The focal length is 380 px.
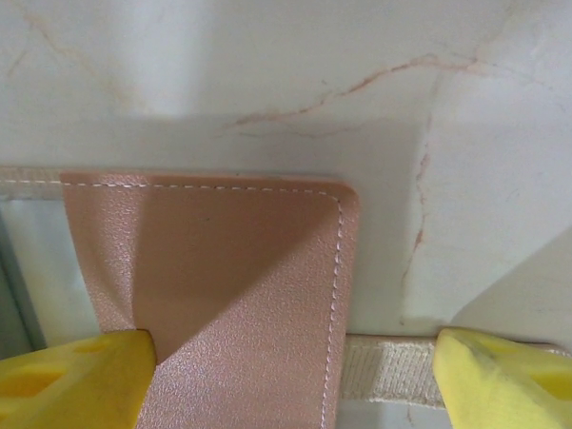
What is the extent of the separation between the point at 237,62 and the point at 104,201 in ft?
0.13

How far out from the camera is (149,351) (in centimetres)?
9.5

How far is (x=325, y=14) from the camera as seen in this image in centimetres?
6.1

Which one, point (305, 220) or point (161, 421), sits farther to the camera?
point (161, 421)

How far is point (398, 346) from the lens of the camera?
0.09 meters

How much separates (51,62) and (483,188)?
0.08 meters

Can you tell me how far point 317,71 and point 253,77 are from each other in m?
0.01

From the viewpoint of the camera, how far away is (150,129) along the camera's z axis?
0.07 meters

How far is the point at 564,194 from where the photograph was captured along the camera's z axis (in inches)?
2.86

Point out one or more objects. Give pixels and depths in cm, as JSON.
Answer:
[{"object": "beige elastic strap", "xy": [394, 370], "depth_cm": 9.5}]

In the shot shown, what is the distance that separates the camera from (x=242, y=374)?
94mm

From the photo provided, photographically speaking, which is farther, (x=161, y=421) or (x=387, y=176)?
(x=161, y=421)

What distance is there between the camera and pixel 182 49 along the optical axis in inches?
2.51

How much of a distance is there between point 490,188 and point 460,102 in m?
0.02

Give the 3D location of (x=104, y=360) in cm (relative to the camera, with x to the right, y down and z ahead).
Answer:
(-3.6, 2.9, 7.4)

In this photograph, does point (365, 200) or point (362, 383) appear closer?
point (365, 200)

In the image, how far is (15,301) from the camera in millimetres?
90

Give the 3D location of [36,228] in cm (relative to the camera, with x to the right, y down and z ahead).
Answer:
(-5.4, 0.3, 8.1)
